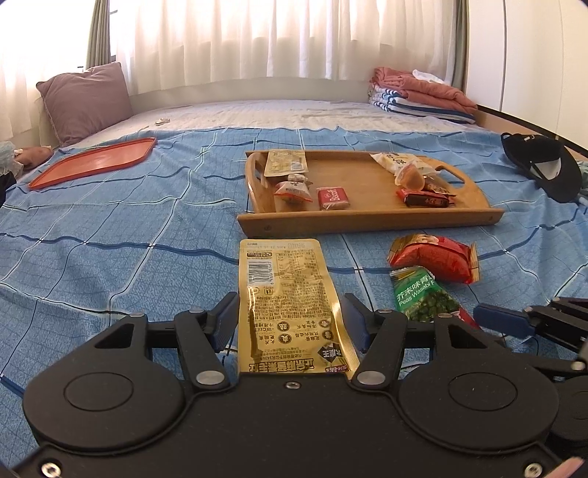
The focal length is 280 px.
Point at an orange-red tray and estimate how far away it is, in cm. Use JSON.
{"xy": [129, 153], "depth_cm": 59.8}
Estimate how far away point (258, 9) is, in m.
1.198
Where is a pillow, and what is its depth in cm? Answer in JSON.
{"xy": [88, 102], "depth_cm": 98.1}
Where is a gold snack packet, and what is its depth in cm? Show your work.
Location: (282, 161)
Opposite edges: (266, 163), (306, 160)
Apparent span = √((306 − 266)² + (163 − 160)²) = 40 px
Physical span ≈ 6.8 cm
Distance from the camera = focal length × physical span / apparent span = 280 × 6.8 / 40 = 47.6 cm
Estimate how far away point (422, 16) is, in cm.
123.8
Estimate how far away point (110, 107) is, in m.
1.159
